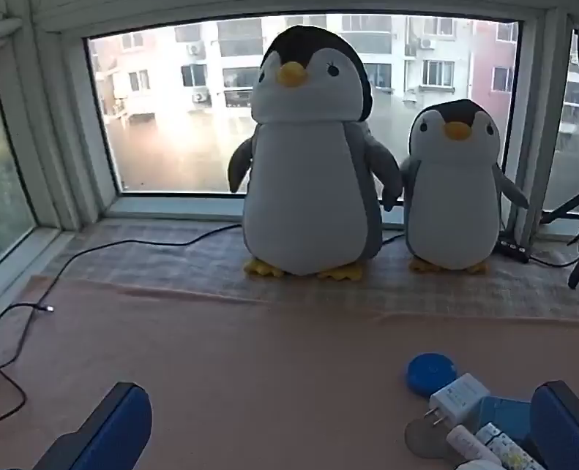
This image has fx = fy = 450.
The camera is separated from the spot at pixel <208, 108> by 65.3cm.
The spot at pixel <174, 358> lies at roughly 46.7cm from the camera.
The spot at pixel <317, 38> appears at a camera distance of 47.4cm.
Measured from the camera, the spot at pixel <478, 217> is 50.3cm away.
